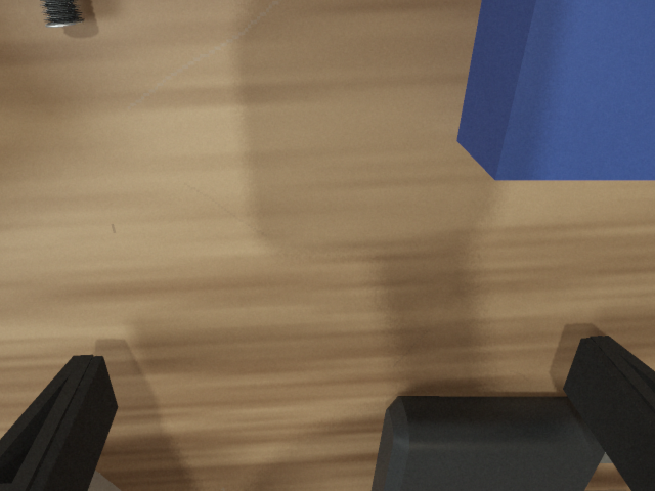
The sideways and vertical offset from the gripper's axis to the plug is 2.8 cm right and 1.6 cm down.
From the hand camera's perspective, pixel (300, 182) is offset from the gripper centerline by 3.5 cm up.
The fingertips will meet pixel (407, 295) after a gripper-frame move of 1.2 cm right, 1.2 cm up and 0.7 cm forward.
In image space, the end effector points at pixel (5, 214) after moving up.
The fingertips would draw level with pixel (5, 214) after a forward move of 0.8 cm.
